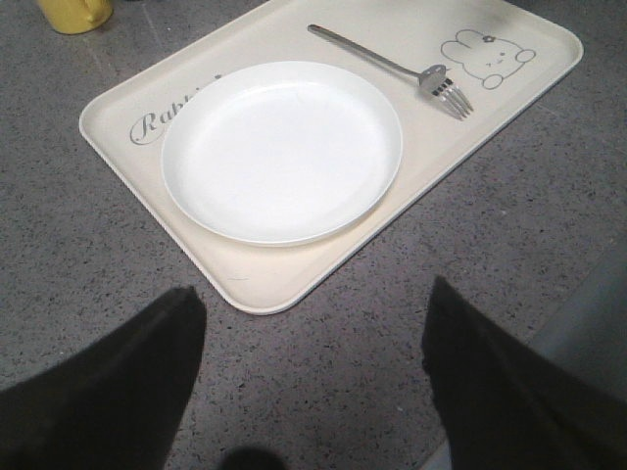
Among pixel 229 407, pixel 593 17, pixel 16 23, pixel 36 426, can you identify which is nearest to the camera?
pixel 36 426

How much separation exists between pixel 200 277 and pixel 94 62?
0.902ft

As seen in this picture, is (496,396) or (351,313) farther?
(351,313)

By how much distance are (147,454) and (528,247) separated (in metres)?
0.293

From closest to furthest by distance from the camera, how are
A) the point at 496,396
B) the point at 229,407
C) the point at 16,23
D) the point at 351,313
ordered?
1. the point at 496,396
2. the point at 229,407
3. the point at 351,313
4. the point at 16,23

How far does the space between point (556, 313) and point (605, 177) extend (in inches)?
4.74

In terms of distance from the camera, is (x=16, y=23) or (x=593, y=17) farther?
(x=16, y=23)

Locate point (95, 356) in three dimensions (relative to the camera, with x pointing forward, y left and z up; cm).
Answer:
(8.0, 3.6, -2.4)

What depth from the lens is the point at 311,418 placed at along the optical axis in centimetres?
27.3

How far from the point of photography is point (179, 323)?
0.333ft

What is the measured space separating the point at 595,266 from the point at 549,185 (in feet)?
0.221

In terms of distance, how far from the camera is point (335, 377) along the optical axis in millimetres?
285

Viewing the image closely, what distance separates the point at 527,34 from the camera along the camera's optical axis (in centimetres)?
44.5

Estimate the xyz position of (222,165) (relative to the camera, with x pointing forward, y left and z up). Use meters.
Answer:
(0.377, 0.072, 0.037)

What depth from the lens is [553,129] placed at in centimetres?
38.1

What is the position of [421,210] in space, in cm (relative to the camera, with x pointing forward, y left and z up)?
(34.6, -7.7, 0.2)

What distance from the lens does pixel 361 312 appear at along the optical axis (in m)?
0.306

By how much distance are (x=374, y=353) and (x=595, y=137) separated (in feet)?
0.801

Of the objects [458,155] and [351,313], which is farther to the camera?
[458,155]

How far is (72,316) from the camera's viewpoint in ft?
1.046

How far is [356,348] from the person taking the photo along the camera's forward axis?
0.293 meters

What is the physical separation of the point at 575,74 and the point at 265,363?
1.147ft

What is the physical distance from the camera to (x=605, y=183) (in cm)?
34.8
